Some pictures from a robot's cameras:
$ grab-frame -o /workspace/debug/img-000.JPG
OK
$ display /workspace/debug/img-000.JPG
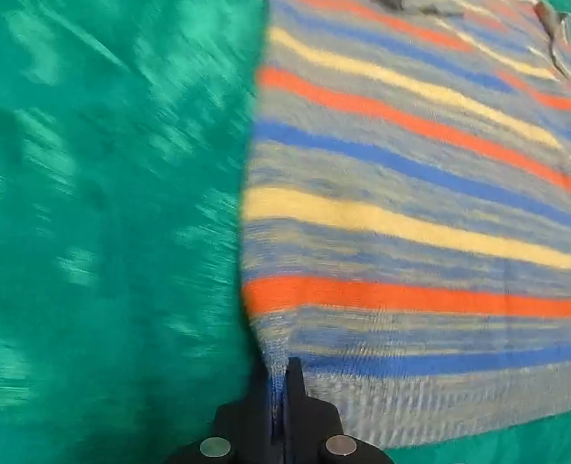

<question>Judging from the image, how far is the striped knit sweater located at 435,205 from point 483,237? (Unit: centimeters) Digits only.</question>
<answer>3.0</answer>
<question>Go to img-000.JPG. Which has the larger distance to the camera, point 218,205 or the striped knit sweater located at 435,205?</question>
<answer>striped knit sweater located at 435,205</answer>
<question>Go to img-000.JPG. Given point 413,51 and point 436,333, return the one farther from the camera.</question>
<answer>point 413,51</answer>
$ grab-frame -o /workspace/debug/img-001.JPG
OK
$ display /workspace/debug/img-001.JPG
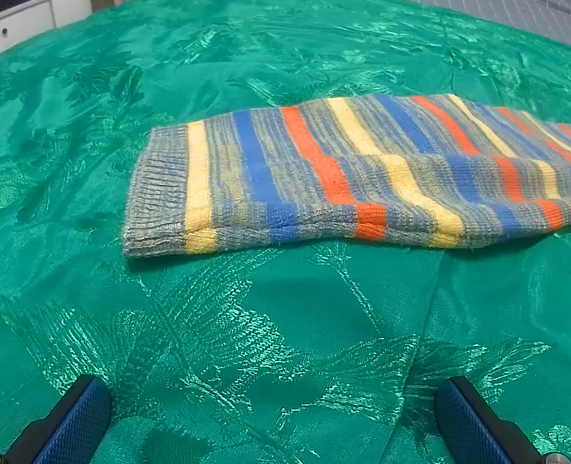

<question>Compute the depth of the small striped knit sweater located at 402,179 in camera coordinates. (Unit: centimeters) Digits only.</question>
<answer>14.3</answer>
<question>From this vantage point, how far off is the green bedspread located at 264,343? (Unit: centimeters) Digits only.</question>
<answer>10.0</answer>
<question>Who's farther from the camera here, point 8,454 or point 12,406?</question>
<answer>point 12,406</answer>
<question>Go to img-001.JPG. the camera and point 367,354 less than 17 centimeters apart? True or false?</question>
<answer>True</answer>
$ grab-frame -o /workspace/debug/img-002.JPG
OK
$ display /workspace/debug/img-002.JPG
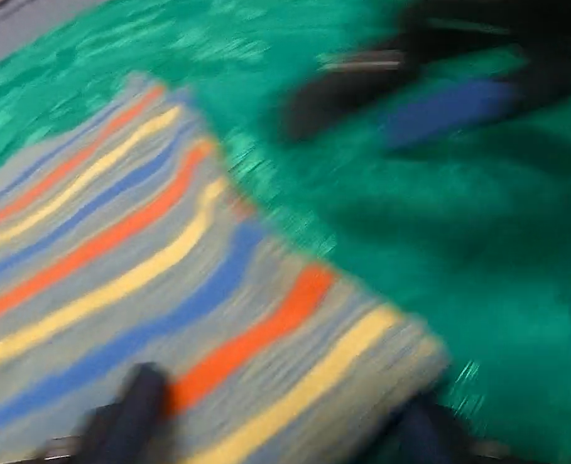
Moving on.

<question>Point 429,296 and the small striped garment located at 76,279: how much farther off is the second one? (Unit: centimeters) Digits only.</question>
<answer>2.4</answer>
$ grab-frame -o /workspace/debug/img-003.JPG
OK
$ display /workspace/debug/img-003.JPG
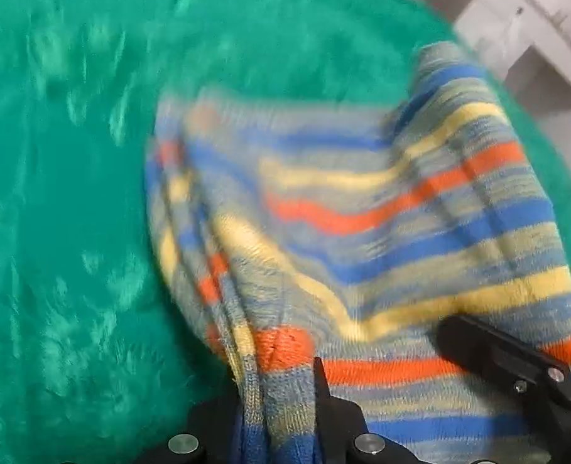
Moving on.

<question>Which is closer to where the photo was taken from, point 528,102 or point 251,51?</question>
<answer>point 251,51</answer>
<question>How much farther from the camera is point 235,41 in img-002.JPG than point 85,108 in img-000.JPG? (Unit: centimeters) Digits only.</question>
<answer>15.8</answer>
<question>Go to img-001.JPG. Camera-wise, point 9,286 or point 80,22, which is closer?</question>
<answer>point 9,286</answer>
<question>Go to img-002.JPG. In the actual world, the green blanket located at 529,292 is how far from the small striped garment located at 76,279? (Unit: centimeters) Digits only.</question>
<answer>17.4</answer>
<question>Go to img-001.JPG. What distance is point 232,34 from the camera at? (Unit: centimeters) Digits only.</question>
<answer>33.5</answer>
